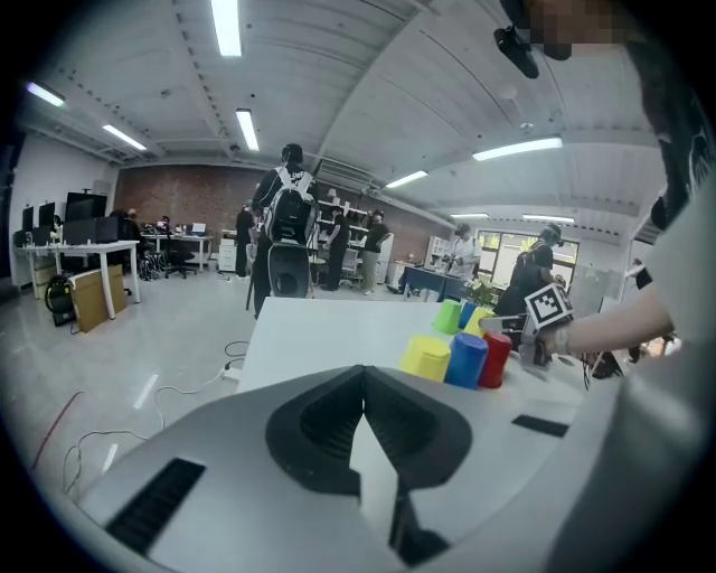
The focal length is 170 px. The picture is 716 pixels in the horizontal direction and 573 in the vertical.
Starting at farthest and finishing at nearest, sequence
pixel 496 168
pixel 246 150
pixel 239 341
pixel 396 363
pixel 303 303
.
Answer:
pixel 246 150 → pixel 496 168 → pixel 239 341 → pixel 303 303 → pixel 396 363

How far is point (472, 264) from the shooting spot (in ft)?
6.609

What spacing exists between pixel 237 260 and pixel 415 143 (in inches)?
152.20

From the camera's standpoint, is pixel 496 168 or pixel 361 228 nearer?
pixel 496 168

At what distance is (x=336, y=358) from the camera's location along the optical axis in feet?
0.821

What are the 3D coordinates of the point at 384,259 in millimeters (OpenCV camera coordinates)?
(653, -733, 4637)

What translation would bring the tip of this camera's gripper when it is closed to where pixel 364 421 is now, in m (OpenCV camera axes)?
(-0.004, 0.094, 0.045)

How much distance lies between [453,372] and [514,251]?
578.7cm

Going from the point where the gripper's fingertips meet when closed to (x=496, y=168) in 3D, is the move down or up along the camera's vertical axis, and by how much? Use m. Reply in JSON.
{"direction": "up", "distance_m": 2.147}

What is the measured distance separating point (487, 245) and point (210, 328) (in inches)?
251.44

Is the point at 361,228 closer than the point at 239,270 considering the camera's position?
No

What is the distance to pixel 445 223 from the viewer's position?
487.0 cm

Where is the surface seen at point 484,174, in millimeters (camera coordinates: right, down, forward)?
(2397, -2157, 2482)

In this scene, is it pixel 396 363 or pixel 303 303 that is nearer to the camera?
pixel 396 363

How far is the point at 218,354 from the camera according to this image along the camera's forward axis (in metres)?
1.070

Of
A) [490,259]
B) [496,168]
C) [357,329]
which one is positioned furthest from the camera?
[490,259]

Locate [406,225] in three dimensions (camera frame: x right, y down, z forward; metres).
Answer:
(1.376, -1.802, 4.830)

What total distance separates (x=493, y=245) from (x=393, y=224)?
10.334 feet

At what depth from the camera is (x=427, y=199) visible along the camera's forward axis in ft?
15.048

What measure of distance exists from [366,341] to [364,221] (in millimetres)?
4111

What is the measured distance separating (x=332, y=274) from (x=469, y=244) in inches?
94.16

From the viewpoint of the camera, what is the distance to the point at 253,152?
114.35 inches

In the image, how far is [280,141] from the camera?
2.565m

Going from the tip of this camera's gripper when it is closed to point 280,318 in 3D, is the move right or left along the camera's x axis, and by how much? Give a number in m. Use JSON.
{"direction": "left", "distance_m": 0.177}

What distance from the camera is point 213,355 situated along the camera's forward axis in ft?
3.390

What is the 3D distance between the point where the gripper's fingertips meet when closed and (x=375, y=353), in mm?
185

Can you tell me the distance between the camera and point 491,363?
0.684 ft
